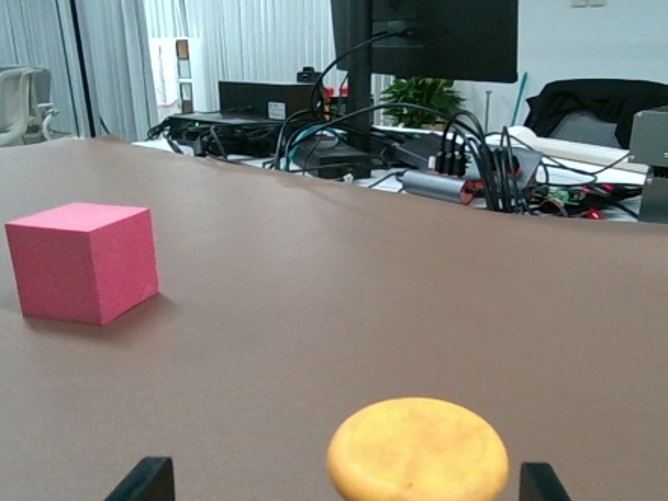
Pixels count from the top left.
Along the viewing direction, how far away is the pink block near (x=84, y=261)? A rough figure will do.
35cm
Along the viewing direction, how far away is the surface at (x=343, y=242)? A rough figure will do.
53cm
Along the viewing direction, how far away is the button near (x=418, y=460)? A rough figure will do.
12cm
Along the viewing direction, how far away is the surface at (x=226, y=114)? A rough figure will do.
122cm
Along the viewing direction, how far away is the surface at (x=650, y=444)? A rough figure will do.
24cm
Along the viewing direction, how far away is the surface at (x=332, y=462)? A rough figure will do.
12cm
